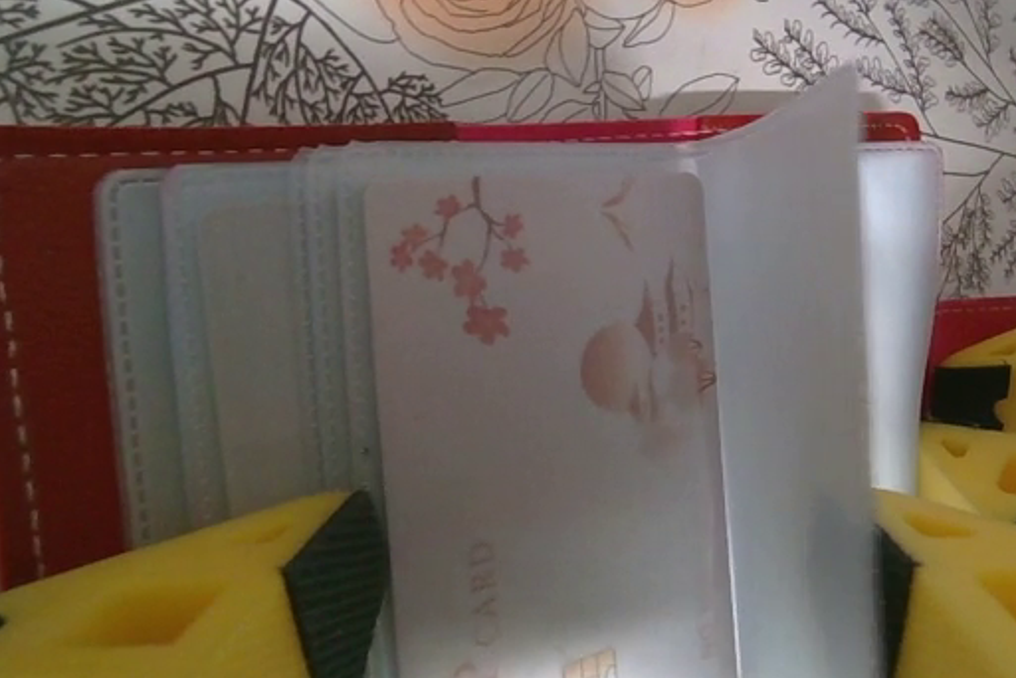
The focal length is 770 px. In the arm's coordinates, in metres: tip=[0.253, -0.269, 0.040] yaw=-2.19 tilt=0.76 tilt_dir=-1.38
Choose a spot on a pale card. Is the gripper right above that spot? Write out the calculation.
Pale card: at (541, 401)
Spot straight below the gripper: (579, 516)
Offset right in the picture ≈ -0.005 m
Offset up in the picture ≈ 0.015 m
Picture right, in the arm's axes = (cos(yaw), sin(yaw)) = (cos(-2.19), sin(-2.19)) = (-0.580, -0.814)
Picture up, in the arm's axes = (-sin(yaw), cos(yaw)) = (0.814, -0.580)
Move = offset right × picture right + offset up × picture up = -0.005 × (-0.580, -0.814) + 0.015 × (0.814, -0.580) = (0.015, -0.005) m
Target = tip + move = (0.253, -0.269) + (0.015, -0.005) = (0.268, -0.274) m
Length of the move = √(0.015² + (-0.005)²) = 0.016 m
Lined up (within 0.02 m)? 0.016 < 0.02, so yes
